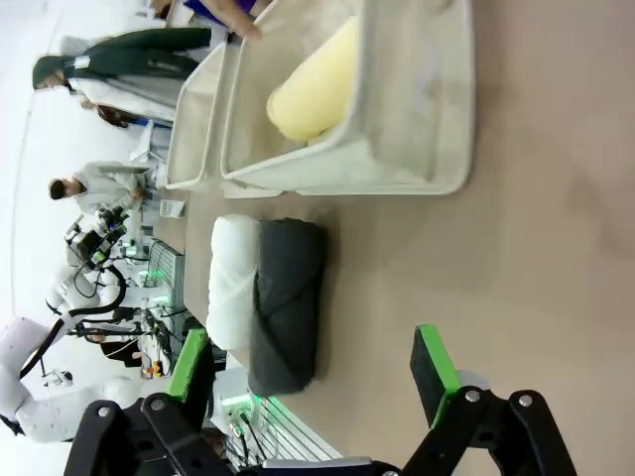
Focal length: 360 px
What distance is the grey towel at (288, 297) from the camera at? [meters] about 0.405 meters
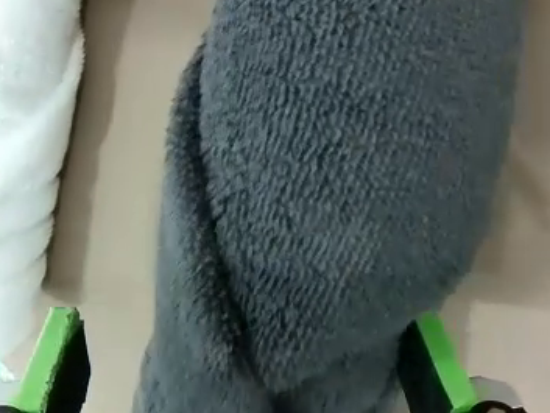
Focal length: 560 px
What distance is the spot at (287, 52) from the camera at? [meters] about 0.108 meters
